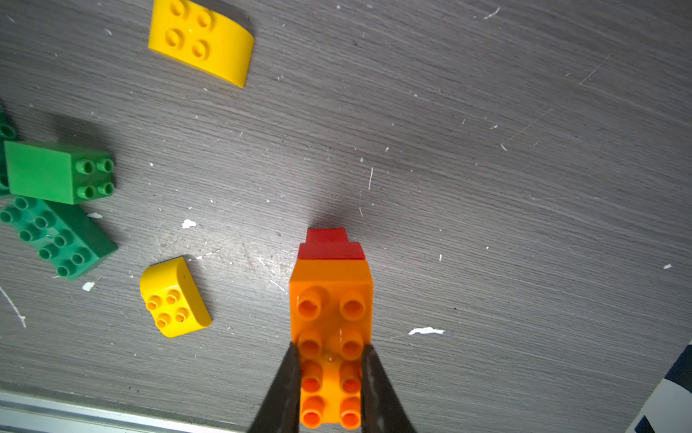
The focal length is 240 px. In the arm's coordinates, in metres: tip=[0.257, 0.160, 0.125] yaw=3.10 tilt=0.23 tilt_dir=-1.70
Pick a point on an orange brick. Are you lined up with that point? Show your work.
Orange brick: pixel (331, 274)
Spot straight below the gripper: (335, 357)
Offset right in the image ≈ -0.001 m
Offset up in the image ≈ 0.032 m
Image right, in the arm's axes = (cos(yaw), sin(yaw)) = (cos(3.10), sin(3.10)) = (-0.999, 0.042)
Image up, in the arm's axes = (-sin(yaw), cos(yaw)) = (-0.042, -0.999)
Move = offset right × image right + offset up × image up = -0.001 × (-0.999, 0.042) + 0.032 × (-0.042, -0.999) = (0.000, -0.032) m
Goal = tip + move = (0.257, 0.160) + (0.000, -0.032) = (0.257, 0.128) m
Distance to move = √(0.000² + (-0.032)²) = 0.032 m
Lined up (within 0.02 m)? 0.032 ≥ 0.02, so no
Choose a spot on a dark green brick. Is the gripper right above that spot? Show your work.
Dark green brick: pixel (56, 240)
Spot straight below the gripper: (335, 357)
Offset right in the image ≈ -0.196 m
Offset up in the image ≈ 0.018 m
Image right, in the arm's axes = (cos(yaw), sin(yaw)) = (cos(3.10), sin(3.10)) = (-0.999, 0.042)
Image up, in the arm's axes = (-sin(yaw), cos(yaw)) = (-0.042, -0.999)
Move = offset right × image right + offset up × image up = -0.196 × (-0.999, 0.042) + 0.018 × (-0.042, -0.999) = (0.195, -0.026) m
Goal = tip + move = (0.257, 0.160) + (0.195, -0.026) = (0.452, 0.134) m
Distance to move = √(0.195² + (-0.026)²) = 0.197 m
Lined up (within 0.02 m)? 0.197 ≥ 0.02, so no
